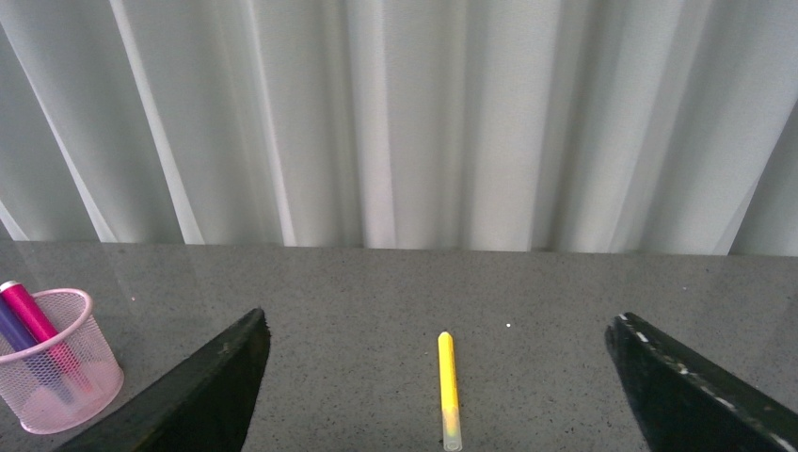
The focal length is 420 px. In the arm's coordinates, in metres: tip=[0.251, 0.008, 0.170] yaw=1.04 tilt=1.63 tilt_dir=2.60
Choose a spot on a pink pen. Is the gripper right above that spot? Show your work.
Pink pen: pixel (21, 301)
Where the gripper would land: below the picture
Error right in the picture ≈ -0.358 m
Error up in the picture ≈ 0.220 m
Picture right, in the arm's axes = (cos(yaw), sin(yaw)) = (cos(1.04), sin(1.04)) = (0.506, 0.862)
Picture up, in the arm's axes = (-sin(yaw), cos(yaw)) = (-0.862, 0.506)
Move = error right × picture right + error up × picture up = -0.358 × (0.506, 0.862) + 0.220 × (-0.862, 0.506) = (-0.371, -0.197) m
Goal = tip + move = (0.251, 0.008) + (-0.371, -0.197) = (-0.120, -0.189) m
Distance to move = √((-0.371)² + (-0.197)²) = 0.420 m
Lined up (within 0.02 m)? 0.420 ≥ 0.02, so no
